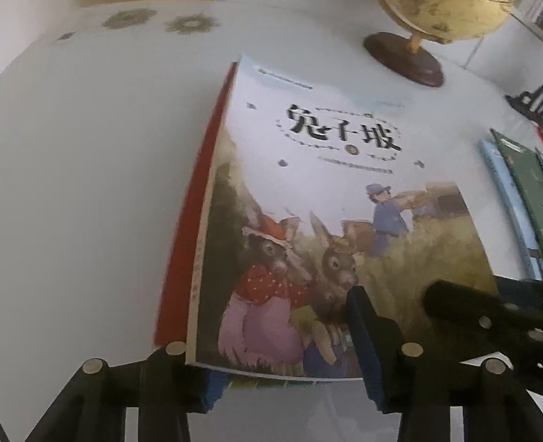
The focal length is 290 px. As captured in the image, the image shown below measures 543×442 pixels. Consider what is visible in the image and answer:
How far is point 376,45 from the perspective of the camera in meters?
0.340

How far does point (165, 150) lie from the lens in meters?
0.200

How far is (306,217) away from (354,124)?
8.9 centimetres

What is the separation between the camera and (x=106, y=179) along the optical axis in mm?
180

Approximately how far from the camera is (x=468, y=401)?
5.2cm

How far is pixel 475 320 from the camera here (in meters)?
0.096

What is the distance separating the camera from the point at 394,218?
0.154 meters

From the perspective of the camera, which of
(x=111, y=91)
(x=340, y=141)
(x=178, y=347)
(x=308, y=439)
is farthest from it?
(x=111, y=91)

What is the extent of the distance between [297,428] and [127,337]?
10.2cm

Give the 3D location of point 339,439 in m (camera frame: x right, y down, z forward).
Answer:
(0.035, 0.119, 0.122)

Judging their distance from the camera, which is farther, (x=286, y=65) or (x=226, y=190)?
(x=286, y=65)

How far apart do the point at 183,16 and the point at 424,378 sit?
18.24 inches

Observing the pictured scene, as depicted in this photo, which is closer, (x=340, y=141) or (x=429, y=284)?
(x=429, y=284)

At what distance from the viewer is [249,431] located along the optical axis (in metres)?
0.120

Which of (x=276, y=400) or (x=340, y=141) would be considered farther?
(x=340, y=141)

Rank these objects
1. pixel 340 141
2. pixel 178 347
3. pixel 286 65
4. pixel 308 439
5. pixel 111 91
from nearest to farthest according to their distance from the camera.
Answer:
pixel 178 347 → pixel 308 439 → pixel 340 141 → pixel 111 91 → pixel 286 65

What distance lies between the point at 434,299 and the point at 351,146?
10.3 centimetres

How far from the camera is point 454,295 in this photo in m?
0.110

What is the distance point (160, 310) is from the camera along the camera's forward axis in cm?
11.6

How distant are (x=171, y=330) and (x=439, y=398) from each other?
4.03 inches

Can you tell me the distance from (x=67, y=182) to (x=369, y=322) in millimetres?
211

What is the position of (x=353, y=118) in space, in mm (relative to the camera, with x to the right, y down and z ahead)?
(56, -71, 186)

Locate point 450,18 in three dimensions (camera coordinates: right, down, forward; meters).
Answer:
(0.202, -0.236, 0.225)
